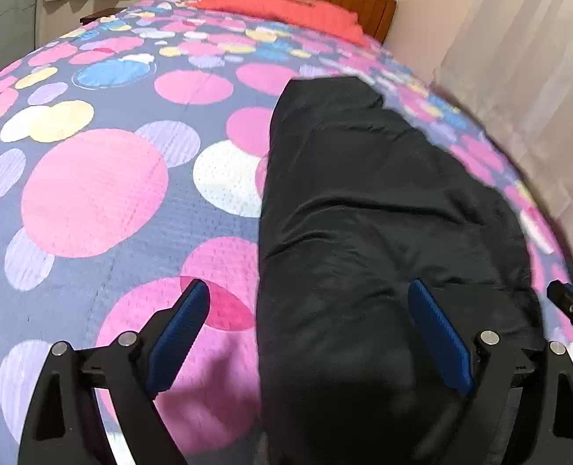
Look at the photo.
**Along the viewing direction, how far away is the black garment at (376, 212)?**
0.157 meters, roughly.

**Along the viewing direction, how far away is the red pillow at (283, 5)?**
0.965 meters, roughly.

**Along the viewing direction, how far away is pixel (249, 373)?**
0.155 meters, roughly.

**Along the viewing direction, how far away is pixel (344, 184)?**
0.165 meters, roughly.

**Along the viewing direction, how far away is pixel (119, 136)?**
0.250 meters, roughly.

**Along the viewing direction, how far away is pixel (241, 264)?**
0.206 meters, roughly.

